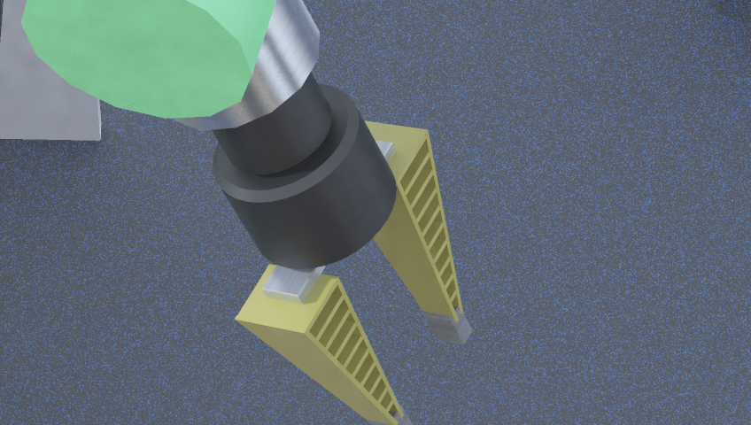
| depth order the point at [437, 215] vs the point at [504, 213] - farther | point at [504, 213] |
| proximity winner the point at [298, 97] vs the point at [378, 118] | point at [298, 97] |
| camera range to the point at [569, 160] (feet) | 8.5 |
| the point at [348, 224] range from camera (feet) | 3.7 |
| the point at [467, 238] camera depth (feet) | 8.3 |
